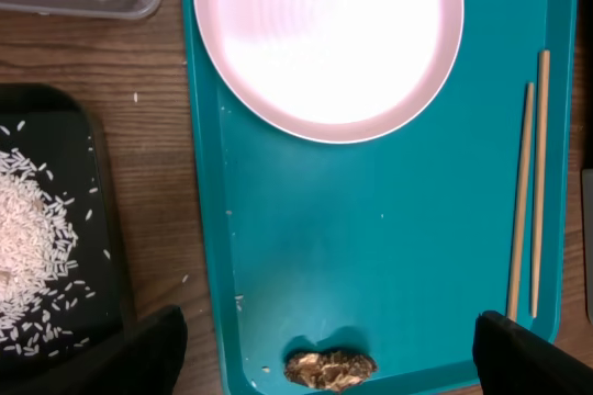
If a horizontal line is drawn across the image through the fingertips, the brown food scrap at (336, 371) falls below it.
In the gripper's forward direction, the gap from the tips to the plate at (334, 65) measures 20 centimetres.
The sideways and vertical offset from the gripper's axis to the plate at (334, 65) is 0 centimetres right and 5 centimetres up.
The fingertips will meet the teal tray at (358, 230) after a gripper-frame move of 2 centimetres right, 8 centimetres down and 17 centimetres forward.
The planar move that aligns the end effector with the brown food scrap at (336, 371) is 0 centimetres right and 17 centimetres down.
